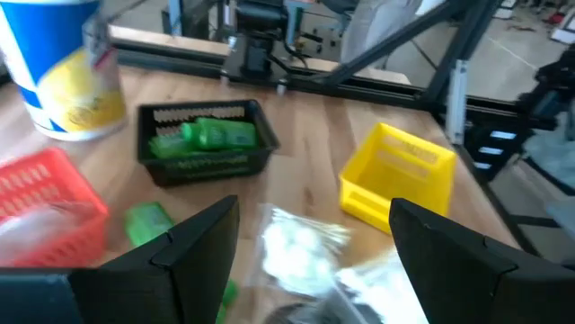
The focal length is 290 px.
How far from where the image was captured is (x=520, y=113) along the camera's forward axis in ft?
2.07

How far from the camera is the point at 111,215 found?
30.2cm

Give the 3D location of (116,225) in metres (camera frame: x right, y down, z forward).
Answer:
(-0.177, 0.062, 0.295)

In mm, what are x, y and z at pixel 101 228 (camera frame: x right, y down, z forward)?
(-159, 54, 244)

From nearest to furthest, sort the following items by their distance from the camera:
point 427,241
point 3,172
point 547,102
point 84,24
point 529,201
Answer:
point 427,241, point 3,172, point 84,24, point 547,102, point 529,201

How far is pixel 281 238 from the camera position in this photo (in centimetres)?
29.2

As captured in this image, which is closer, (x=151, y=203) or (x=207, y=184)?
(x=151, y=203)

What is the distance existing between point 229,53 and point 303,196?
388 mm

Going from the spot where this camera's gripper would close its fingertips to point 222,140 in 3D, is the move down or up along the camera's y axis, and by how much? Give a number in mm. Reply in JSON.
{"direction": "up", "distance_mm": 49}

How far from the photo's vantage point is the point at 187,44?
65.9 centimetres

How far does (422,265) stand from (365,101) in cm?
55.2

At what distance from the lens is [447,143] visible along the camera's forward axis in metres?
0.53

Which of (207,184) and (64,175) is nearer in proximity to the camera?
(64,175)

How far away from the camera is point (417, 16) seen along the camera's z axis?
1.809 ft

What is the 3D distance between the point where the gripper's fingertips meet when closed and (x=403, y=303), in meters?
0.18

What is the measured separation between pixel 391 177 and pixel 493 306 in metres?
0.38

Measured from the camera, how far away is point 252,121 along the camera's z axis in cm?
42.1

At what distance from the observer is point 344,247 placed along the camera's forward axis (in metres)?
0.31

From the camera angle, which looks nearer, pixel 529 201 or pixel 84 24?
pixel 84 24

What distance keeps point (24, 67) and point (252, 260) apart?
0.32 metres

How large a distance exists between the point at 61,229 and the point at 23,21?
208 mm

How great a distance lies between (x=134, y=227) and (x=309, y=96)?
0.41 metres

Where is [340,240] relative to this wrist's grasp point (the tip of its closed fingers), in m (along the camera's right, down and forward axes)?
(0.043, 0.061, 0.198)

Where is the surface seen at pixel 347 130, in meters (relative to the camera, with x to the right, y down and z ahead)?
(0.100, -0.058, 0.505)

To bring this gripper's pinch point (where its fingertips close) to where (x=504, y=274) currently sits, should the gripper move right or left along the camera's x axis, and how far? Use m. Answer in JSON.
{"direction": "right", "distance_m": 0.033}

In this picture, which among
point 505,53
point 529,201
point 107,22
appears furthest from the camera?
point 505,53

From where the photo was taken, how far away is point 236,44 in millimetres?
636
